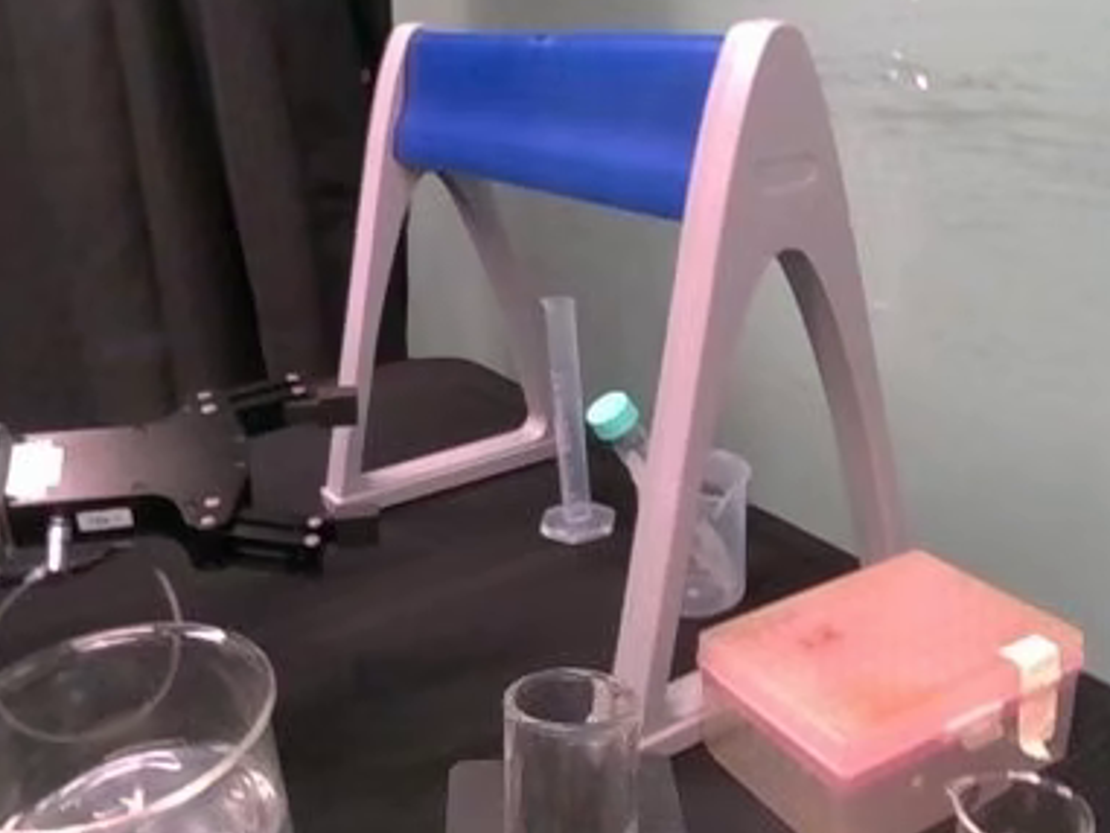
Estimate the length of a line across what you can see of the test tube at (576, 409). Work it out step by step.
Physical size ≈ 12.9 cm
Opposite edges: (576, 310), (576, 543)
Size in pixels = 543 − 310 = 233 px
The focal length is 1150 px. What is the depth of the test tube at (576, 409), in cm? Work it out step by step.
Depth = focal length × physical size ÷ size in pixels = 1150 × 12.9 ÷ 233 = 63.7 cm
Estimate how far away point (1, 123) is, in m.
1.20
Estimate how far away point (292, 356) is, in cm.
103.8
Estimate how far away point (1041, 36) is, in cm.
71.4
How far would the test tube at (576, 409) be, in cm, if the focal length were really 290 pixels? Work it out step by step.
Depth = focal length × physical size ÷ size in pixels = 290 × 12.9 ÷ 233 = 16.1 cm
